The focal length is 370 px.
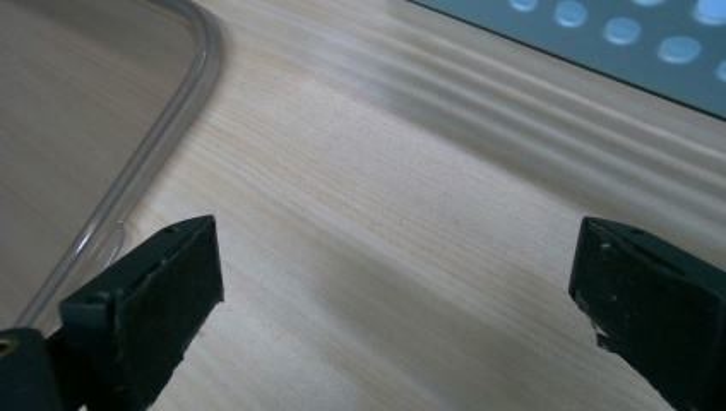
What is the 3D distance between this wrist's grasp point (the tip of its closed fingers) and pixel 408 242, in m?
0.017

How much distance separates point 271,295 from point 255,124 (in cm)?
6.9

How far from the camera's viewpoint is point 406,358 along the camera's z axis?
0.384 ft

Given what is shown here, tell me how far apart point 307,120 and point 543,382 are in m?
0.120

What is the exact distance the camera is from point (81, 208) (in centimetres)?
15.7

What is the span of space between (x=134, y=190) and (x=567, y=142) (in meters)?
0.167

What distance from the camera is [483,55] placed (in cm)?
13.9

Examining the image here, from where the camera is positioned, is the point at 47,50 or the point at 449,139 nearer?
the point at 449,139

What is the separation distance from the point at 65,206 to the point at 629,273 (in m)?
0.199

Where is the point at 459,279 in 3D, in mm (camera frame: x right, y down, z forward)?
(31, 24, 120)

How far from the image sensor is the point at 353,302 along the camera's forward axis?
0.410 feet

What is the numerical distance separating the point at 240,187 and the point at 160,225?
36 millimetres

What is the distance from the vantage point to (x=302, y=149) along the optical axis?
0.144m

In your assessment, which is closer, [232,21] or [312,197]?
[312,197]

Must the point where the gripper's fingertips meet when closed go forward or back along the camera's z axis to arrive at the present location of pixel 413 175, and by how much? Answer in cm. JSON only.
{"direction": "forward", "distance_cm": 2.0}

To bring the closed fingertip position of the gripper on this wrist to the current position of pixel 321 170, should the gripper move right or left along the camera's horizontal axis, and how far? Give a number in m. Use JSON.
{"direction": "left", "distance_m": 0.024}

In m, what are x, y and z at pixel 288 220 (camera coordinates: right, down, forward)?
(-0.027, 0.006, 0.137)

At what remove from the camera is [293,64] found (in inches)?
6.09

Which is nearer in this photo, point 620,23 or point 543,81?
point 620,23

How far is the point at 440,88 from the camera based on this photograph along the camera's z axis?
139mm

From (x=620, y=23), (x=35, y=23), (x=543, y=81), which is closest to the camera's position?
(x=620, y=23)

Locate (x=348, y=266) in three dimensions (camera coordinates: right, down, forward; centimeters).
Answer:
(-0.5, 2.1, 12.8)

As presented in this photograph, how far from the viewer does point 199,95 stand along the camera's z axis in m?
0.160

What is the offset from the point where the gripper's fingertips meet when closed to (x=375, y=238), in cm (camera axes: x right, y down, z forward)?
(-0.4, 0.5, 1.7)

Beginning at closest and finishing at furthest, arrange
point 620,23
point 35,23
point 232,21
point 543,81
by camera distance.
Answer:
point 620,23, point 543,81, point 232,21, point 35,23

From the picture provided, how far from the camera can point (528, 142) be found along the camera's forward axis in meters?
0.127
